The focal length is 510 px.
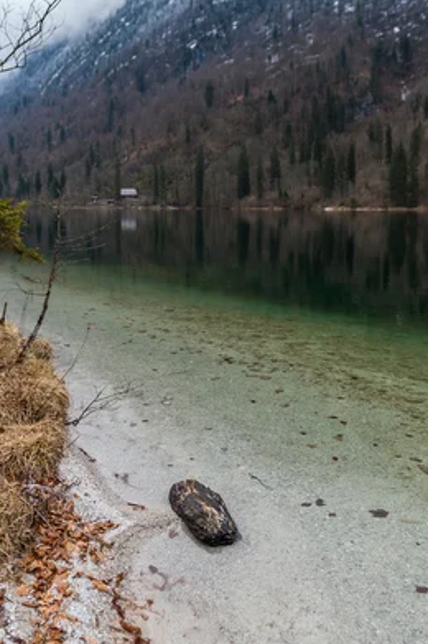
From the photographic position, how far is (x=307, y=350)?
1540cm

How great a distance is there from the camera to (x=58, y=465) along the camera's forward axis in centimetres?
751

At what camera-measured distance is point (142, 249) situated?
4719 centimetres

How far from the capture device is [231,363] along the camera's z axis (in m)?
13.7

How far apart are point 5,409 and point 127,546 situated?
10.3ft

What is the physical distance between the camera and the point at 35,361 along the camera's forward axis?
1097cm

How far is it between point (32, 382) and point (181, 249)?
3961 cm

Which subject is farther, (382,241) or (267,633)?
(382,241)

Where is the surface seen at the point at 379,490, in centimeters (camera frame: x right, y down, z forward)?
(232, 232, 763)

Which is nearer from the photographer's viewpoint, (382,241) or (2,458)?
(2,458)

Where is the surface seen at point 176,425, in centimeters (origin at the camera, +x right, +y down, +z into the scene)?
(-69, 187, 979)

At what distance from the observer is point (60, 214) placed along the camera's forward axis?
33.3 ft

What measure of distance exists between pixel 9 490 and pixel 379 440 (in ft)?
20.1

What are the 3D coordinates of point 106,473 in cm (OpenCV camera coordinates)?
(-157, 216, 778)

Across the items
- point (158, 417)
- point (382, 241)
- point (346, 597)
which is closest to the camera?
point (346, 597)

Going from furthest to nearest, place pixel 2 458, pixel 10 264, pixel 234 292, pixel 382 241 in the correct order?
1. pixel 382 241
2. pixel 10 264
3. pixel 234 292
4. pixel 2 458

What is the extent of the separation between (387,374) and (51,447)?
8741 mm

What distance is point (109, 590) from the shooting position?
5.25 meters

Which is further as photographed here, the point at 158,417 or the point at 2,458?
the point at 158,417

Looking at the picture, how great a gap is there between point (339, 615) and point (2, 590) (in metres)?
3.08

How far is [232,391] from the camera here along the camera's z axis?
1164 centimetres

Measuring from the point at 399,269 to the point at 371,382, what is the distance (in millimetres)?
23798

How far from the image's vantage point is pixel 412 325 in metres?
19.4
